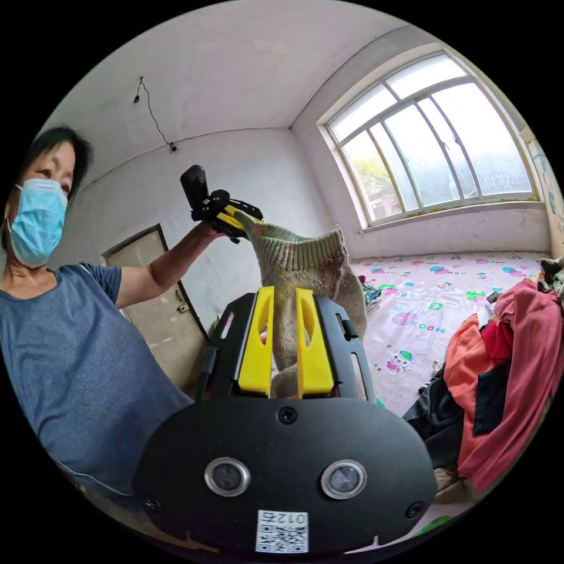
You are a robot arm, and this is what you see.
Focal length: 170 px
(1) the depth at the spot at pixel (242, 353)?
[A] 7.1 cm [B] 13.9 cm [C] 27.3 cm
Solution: [A] 7.1 cm
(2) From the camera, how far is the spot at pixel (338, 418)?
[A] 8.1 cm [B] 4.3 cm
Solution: [B] 4.3 cm
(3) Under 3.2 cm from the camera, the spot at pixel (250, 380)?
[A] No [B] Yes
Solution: [A] No
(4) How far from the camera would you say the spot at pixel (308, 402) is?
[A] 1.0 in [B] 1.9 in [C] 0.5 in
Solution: [B] 1.9 in
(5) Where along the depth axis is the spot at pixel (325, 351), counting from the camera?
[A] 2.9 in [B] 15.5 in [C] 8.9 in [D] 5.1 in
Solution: [A] 2.9 in
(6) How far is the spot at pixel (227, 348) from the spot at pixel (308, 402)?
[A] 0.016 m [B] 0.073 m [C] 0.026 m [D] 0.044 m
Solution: [D] 0.044 m
